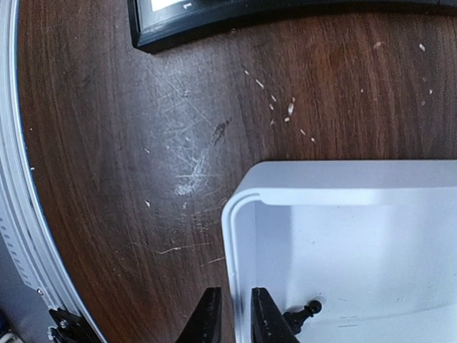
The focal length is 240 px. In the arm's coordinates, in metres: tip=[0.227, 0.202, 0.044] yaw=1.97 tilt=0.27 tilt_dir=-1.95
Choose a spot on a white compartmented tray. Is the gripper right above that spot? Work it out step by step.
White compartmented tray: at (355, 236)
Going straight down, the gripper lands at: (236, 299)
Gap right in the picture ≈ 0.056 m
Gap up in the picture ≈ 0.017 m
Picture right, in the arm's axes = (cos(yaw), sin(yaw)) = (cos(1.97), sin(1.97)) = (-0.389, 0.921)
Picture up, in the arm's axes = (-sin(yaw), cos(yaw)) = (-0.921, -0.389)
Move = gap right * picture right + gap up * picture up = 0.056 * (-0.389, 0.921) + 0.017 * (-0.921, -0.389) = (-0.037, 0.045) m
Target = tip + move = (0.227, 0.202) + (-0.037, 0.045) = (0.190, 0.247) m
Length of the move = sqrt((-0.037)^2 + 0.045^2) = 0.058 m
Lined up (within 0.02 m)? 0.058 >= 0.02, so no
